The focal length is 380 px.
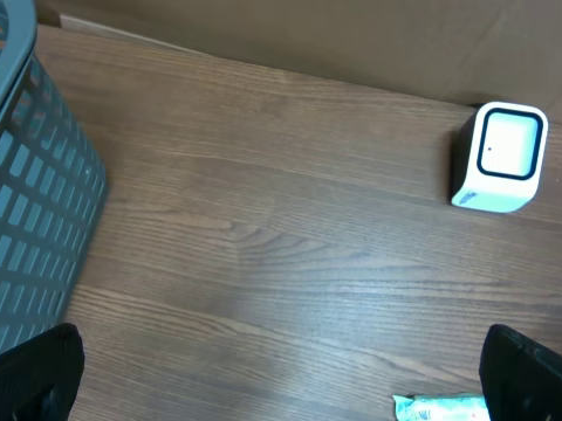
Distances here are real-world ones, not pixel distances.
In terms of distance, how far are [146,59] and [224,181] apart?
24.4cm

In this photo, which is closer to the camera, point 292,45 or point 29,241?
point 29,241

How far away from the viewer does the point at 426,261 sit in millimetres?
503

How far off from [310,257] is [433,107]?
11.77 inches

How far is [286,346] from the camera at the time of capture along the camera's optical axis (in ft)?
1.532

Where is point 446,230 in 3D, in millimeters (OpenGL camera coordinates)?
(224, -28, -516)

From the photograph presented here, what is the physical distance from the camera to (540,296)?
0.492 metres

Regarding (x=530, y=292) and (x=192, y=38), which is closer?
(x=530, y=292)

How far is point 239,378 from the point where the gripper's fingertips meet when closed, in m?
0.401

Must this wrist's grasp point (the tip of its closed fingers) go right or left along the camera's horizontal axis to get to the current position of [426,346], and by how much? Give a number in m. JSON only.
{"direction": "right", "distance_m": 0.183}

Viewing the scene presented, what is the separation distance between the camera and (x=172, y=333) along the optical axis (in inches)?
18.49

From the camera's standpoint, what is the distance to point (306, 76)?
0.587m

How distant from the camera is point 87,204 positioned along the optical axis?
446mm

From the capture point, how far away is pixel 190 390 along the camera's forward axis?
1.479 ft

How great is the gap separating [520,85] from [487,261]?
0.806 ft

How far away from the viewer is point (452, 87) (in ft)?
1.827

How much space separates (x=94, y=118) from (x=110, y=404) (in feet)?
1.283

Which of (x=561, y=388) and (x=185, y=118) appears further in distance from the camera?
(x=185, y=118)

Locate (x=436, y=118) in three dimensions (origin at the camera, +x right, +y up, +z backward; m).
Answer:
(0.231, 0.137, -0.568)

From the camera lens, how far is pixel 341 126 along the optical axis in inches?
22.10

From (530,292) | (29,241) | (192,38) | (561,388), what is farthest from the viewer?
(192,38)

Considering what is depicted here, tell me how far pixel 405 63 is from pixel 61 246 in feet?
1.631

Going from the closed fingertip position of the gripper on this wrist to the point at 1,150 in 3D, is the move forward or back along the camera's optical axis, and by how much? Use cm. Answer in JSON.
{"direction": "forward", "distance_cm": 18.8}

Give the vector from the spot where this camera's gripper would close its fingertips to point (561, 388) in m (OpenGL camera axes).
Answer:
(0.050, 0.004, 0.030)

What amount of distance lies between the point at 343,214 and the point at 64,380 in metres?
0.455

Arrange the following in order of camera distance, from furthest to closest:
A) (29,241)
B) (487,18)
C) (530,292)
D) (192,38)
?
(192,38)
(530,292)
(487,18)
(29,241)

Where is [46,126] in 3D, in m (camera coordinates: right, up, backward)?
(-0.210, 0.075, -0.336)
